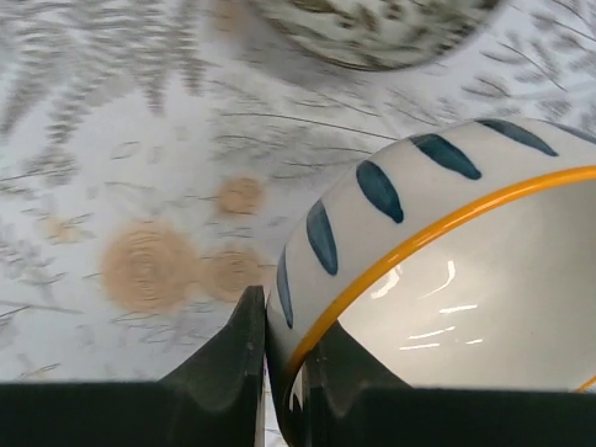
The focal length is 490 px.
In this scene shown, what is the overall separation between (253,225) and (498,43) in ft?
0.49

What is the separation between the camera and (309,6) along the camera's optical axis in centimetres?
20.4

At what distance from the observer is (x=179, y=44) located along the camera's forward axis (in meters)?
0.21

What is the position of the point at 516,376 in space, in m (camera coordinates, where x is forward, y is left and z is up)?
(0.159, -0.072, -0.051)

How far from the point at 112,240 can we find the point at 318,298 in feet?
0.52

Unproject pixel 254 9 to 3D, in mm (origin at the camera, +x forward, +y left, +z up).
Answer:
(215, 19, 94)

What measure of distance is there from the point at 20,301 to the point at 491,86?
250 millimetres

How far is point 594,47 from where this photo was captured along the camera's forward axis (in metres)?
0.25

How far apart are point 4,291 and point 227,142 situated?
0.403 ft

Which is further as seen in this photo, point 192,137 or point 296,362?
point 192,137

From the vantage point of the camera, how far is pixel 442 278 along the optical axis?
0.529 feet

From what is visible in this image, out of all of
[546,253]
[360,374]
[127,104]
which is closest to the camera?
[360,374]

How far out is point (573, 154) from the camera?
0.09m

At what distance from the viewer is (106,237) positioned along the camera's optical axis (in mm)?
222

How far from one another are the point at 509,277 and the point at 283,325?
3.61 inches

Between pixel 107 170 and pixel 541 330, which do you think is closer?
pixel 541 330

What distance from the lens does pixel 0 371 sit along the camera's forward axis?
224 millimetres

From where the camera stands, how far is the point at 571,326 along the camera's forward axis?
153 mm

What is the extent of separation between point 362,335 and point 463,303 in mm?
38

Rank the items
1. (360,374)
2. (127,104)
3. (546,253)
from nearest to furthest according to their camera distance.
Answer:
(360,374) → (546,253) → (127,104)

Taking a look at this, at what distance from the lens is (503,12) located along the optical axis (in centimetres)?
23.7

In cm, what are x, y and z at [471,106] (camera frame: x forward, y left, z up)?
(24.4, -8.7, 5.9)
